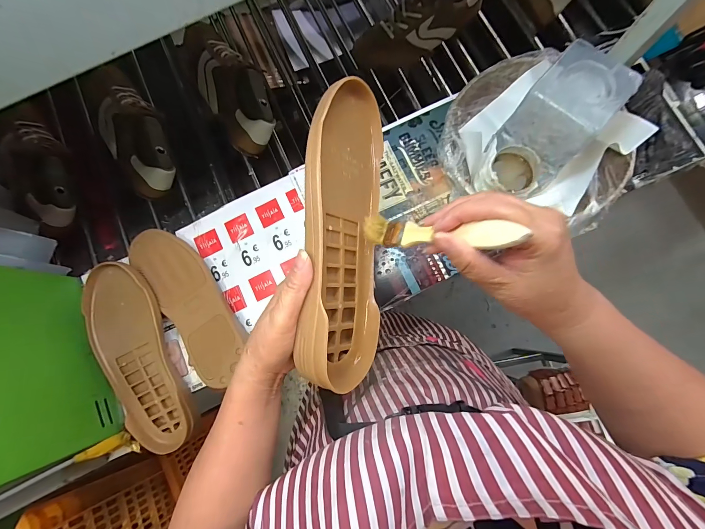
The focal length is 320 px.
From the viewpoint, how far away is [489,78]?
0.51 m

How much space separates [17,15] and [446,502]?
463mm

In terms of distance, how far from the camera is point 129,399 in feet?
1.54

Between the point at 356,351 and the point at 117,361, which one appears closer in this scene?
the point at 356,351

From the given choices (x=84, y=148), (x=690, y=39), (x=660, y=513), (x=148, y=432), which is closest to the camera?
(x=660, y=513)

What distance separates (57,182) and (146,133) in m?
0.18

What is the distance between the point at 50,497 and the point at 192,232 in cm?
58.3

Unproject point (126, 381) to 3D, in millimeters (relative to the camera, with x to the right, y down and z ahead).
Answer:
(-339, 177, 469)

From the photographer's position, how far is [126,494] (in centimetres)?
72.3

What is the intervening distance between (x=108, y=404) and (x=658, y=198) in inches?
68.50

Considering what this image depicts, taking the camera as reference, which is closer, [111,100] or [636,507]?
[636,507]

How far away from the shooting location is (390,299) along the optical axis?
0.49 m

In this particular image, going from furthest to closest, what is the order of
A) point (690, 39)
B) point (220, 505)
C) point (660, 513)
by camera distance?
point (690, 39) → point (220, 505) → point (660, 513)

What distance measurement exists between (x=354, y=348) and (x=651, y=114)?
555mm

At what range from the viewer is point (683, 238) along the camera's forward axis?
1246 mm

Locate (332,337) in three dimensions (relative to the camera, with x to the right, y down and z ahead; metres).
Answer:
(-0.018, 0.069, 0.293)

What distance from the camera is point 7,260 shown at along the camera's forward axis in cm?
45.5

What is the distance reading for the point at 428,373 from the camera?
31.7cm

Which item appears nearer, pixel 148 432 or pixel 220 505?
pixel 220 505

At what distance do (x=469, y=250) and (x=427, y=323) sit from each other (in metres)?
0.44

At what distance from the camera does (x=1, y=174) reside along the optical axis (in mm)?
561

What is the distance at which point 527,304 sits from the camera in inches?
8.55

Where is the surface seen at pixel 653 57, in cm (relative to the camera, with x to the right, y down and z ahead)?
(50.9, -35.0, 54.3)
